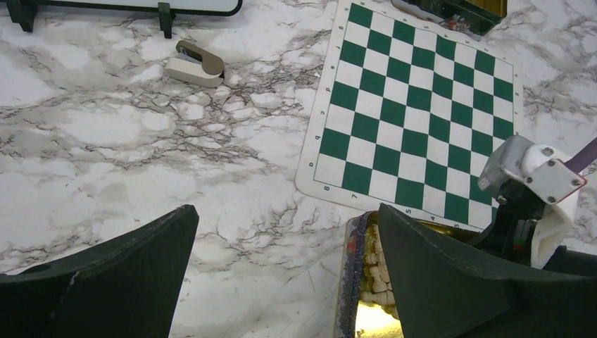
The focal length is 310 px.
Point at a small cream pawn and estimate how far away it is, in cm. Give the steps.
Position in the image: (380, 286)
Endpoints: (375, 266), (380, 291)
Size in pixels = sqrt((380 - 375)^2 + (291 - 266)^2) = 25 px
Physical size: about 2.8 cm
Depth = focal length * physical size / size in pixels = 310 * 2.8 / 25 = 34.7 cm
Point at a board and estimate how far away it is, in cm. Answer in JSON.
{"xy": [417, 110], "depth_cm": 44.1}
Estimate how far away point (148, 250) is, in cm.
10.1
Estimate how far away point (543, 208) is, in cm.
17.2
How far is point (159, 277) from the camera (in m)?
0.108
